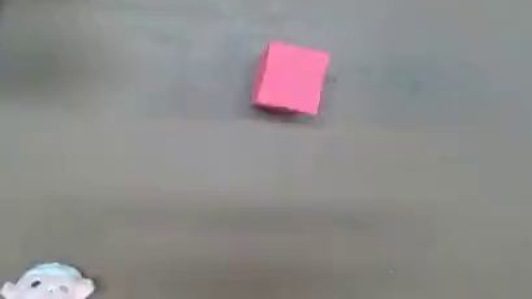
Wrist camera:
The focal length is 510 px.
0.1 m of clearance, enough for the red block?

Yes.

What depth does the camera see the red block at in m? Number only.

0.494

